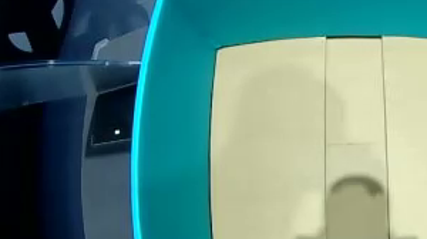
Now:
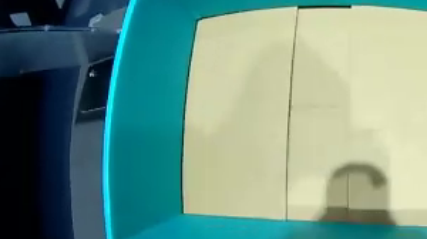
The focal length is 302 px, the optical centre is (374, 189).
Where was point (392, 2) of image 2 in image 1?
[421, 32]
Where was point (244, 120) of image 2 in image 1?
[274, 157]
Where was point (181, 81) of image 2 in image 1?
[204, 116]
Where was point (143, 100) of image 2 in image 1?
[167, 138]
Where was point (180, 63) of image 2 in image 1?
[201, 96]
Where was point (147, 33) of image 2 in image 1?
[167, 65]
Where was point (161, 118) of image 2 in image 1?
[186, 157]
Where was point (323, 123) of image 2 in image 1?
[359, 159]
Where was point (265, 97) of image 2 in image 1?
[296, 133]
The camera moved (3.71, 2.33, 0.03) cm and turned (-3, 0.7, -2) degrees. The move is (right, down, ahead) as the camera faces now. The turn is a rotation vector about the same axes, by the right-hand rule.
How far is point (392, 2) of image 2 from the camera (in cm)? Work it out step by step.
Same point in image 1: (421, 32)
Lens distortion: too large to triangulate
Depth by eye ≈ 30.6 cm
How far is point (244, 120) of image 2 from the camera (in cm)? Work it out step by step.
Same point in image 1: (274, 157)
Lens distortion: too large to triangulate
Depth by eye ≈ 32.2 cm
